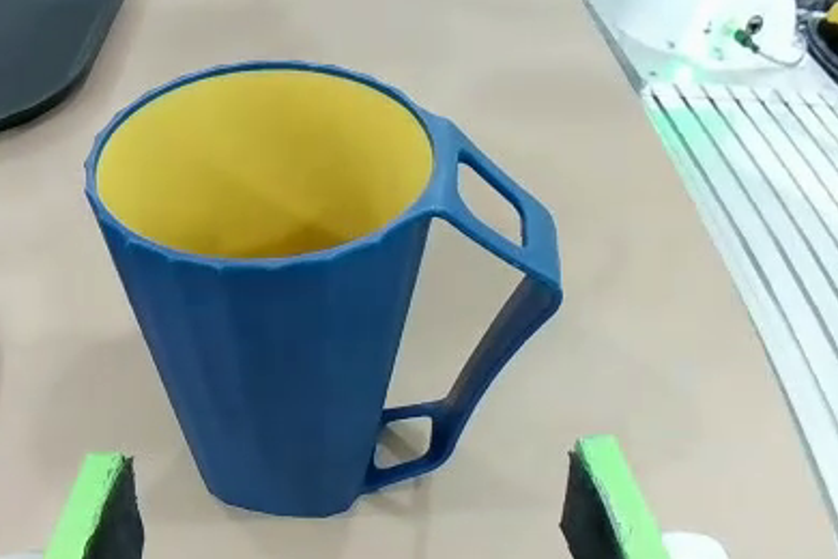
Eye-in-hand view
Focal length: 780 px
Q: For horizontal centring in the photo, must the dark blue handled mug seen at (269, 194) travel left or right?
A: right
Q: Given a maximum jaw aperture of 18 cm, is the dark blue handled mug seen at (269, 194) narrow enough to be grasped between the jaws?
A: yep
